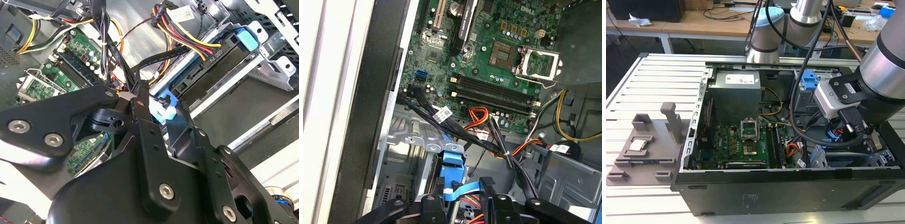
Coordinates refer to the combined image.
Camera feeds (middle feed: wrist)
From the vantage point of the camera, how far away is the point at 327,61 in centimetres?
27.3

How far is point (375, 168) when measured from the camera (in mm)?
138

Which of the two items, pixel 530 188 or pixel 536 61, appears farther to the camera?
pixel 536 61

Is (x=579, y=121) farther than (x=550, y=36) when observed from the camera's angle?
Yes

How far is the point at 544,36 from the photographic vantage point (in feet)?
1.016

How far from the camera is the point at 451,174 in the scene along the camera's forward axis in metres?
0.162

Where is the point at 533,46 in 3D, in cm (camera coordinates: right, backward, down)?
(13.9, -31.3, -11.5)

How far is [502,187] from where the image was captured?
35.4 cm

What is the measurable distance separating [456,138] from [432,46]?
0.142m

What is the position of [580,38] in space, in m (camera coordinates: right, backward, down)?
(0.197, -0.279, -0.115)

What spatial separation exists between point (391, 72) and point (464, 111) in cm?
18.1

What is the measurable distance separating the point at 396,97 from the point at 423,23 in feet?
0.383

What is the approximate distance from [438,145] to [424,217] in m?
0.070

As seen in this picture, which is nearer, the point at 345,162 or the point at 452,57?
the point at 345,162

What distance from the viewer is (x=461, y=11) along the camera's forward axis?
23.0 centimetres

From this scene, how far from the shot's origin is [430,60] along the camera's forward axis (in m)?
0.281

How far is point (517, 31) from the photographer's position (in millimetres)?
304

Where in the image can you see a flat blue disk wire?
[464,191]
